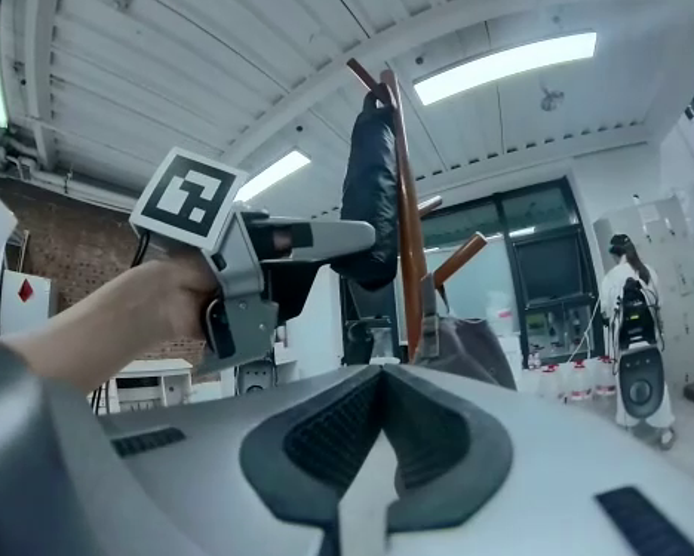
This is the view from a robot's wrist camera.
Give me the range from the camera to the spot at pixel [193, 149]. -> 1.77m
How far is it from the spot at pixel [524, 276] over to the spot at pixel [522, 240]? -> 0.42m
How far away does the spot at pixel [493, 199] sit from the point where this was shot? -> 2.30m
Please report the distance between the lens and the spot at pixel [521, 304]. -> 1.98m
Does the gap between the lens and the spot at pixel [524, 123] exceed 3m? Return a boolean. -> false
The spot at pixel [522, 240] is less than 1m from camera, true? Return a boolean. -> false
Give me the depth of the spot at pixel [524, 276]. -> 2.03m
